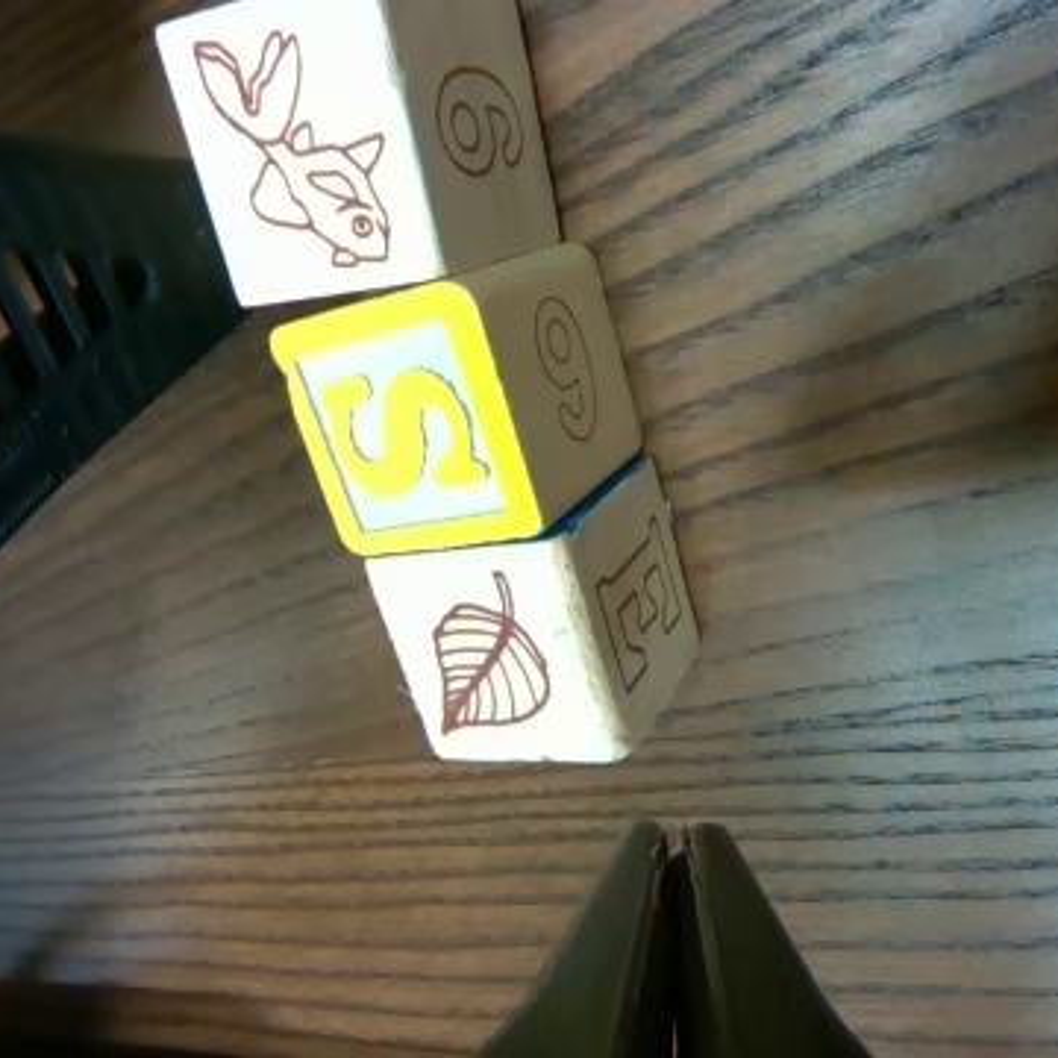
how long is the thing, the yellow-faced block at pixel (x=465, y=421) Best guess, 41 millimetres.
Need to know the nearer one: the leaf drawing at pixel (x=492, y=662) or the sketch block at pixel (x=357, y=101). The sketch block is the nearer one.
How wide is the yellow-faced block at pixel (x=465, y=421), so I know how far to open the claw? Probably around 29 millimetres.
